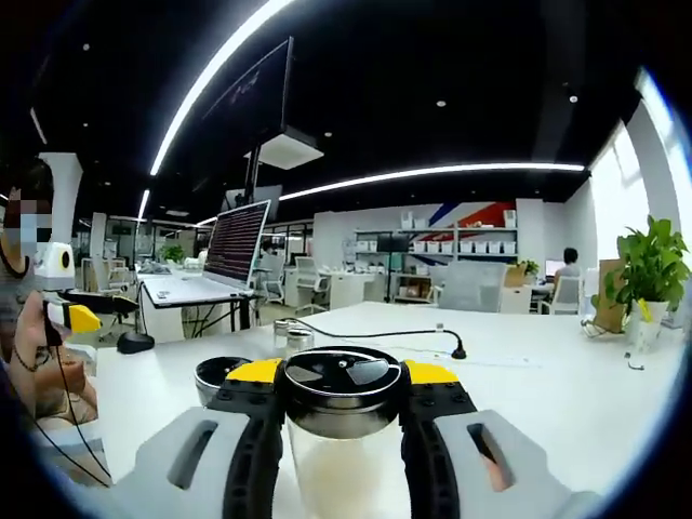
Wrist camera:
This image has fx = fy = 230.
Prompt: Depth reading at the point at (466, 374), in metres? No need to be exact. Number only.
Response: 0.4

Prompt: does the point at (372, 234) exceed 3 meters in distance from the camera
Yes or no?
Response: yes

Prompt: Please verify whether the lens is less than 0.2 meters from the point at (230, 296). Yes or no?
Response: no

Prompt: Could you check which is nearer to the camera, the point at (455, 370) or the point at (298, 234)?
Response: point at (455, 370)

